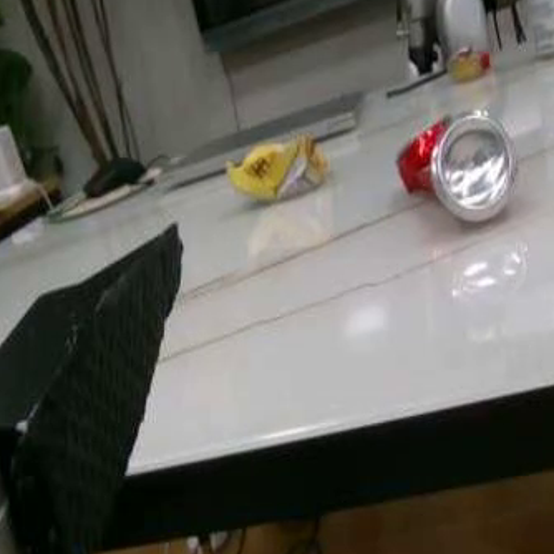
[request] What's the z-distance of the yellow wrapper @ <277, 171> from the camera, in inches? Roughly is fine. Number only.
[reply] 22
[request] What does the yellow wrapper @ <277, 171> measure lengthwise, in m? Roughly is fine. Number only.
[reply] 0.10
